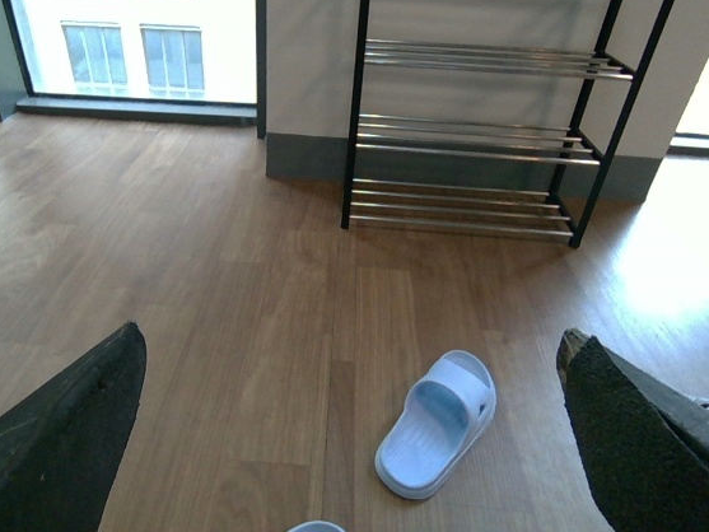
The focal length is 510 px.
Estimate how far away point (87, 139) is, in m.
1.501
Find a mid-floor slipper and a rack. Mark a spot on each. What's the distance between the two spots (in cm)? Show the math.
Mid-floor slipper: at (449, 405), depth ≈ 65.1 cm
Rack: at (376, 201), depth ≈ 119.8 cm
Offset across the image ≈ 29.5 cm
Depth offset = 119.8 - 65.1 = 54.7 cm
Distance = √(offset across the image² + depth offset²) = √(29.5² + 54.7²) = 62.1 cm
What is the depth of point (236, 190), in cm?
123.2
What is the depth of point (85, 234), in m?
1.063
